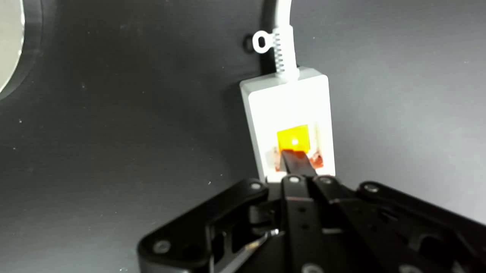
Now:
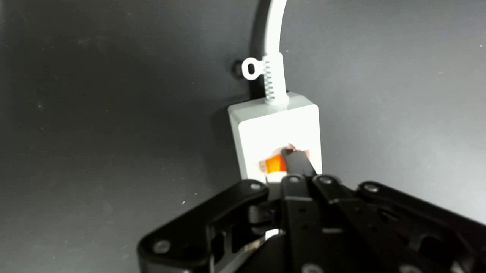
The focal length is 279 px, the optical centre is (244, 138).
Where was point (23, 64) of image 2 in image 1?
[71, 46]
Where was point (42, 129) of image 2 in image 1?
[85, 107]
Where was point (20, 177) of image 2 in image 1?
[63, 152]
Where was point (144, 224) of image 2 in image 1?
[172, 201]
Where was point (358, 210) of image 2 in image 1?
on the gripper
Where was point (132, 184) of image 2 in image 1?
[164, 162]
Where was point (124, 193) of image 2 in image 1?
[156, 171]
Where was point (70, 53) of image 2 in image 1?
[113, 37]
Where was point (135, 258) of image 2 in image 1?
on the gripper
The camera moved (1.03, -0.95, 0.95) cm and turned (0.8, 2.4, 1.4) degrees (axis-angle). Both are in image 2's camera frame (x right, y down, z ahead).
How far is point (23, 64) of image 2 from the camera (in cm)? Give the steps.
In image 1: (71, 46)
Lens distortion: small
With the camera's turn undone = (71, 46) rotated by (-0.8, -2.4, -1.4) degrees = (53, 52)
Parallax in x = 53 - 23 = 30 px
Pixels from centre = 53 - 244 = -191 px
Depth = (focal length · move right - pixels from centre · move ahead) / parallax = (279 · 1.03 - (-191) · 0.95) / 30 = (287.37 - (-181.45)) / 30 = 468.82 / 30 = 15.6 cm
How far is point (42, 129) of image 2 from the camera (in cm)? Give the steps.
In image 1: (85, 107)
Lens distortion: small
With the camera's turn undone = (85, 107) rotated by (-0.8, -2.4, -1.4) degrees = (69, 114)
Parallax in x = 69 - 42 = 27 px
Pixels from centre = 69 - 244 = -175 px
Depth = (focal length · move right - pixels from centre · move ahead) / parallax = (279 · 1.03 - (-175) · 0.95) / 27 = (287.37 - (-166.25)) / 27 = 453.62 / 27 = 16.8 cm
